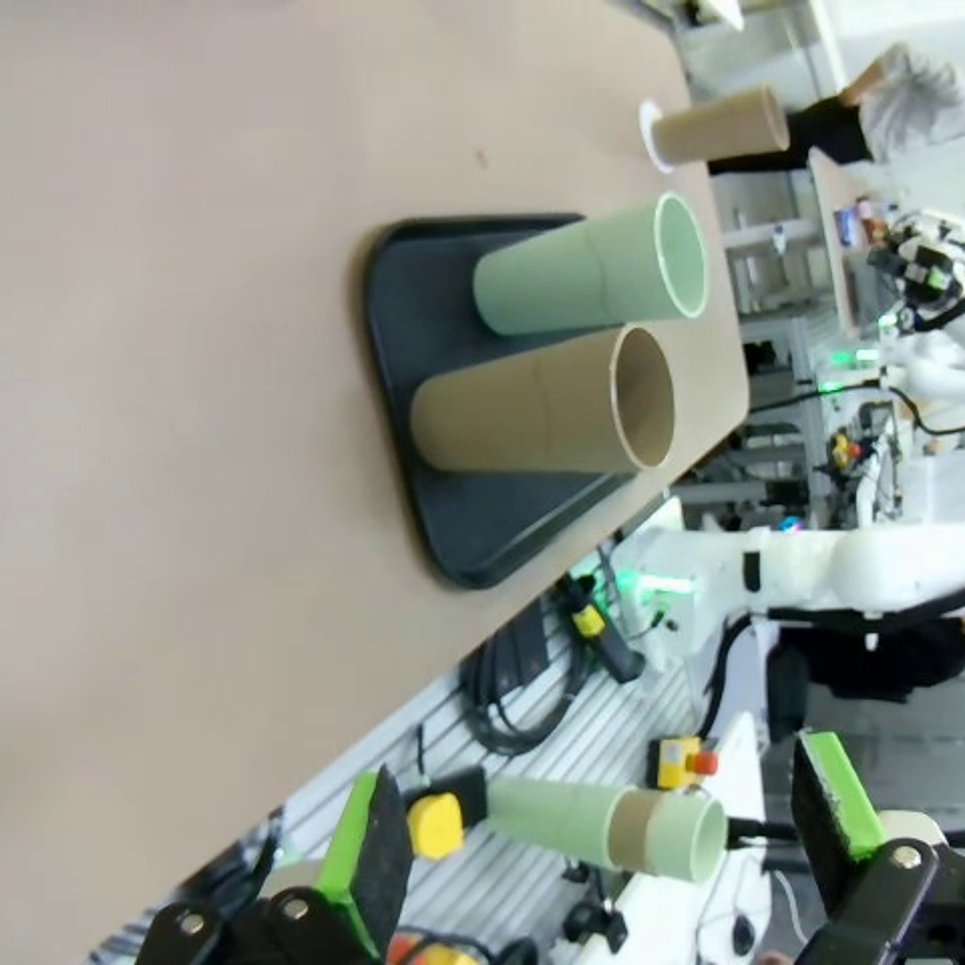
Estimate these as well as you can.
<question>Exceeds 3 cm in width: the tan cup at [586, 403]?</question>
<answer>yes</answer>
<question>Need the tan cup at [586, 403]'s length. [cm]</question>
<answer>It comes to about 16.7 cm.</answer>
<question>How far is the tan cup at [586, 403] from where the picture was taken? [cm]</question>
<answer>39.3 cm, roughly.</answer>
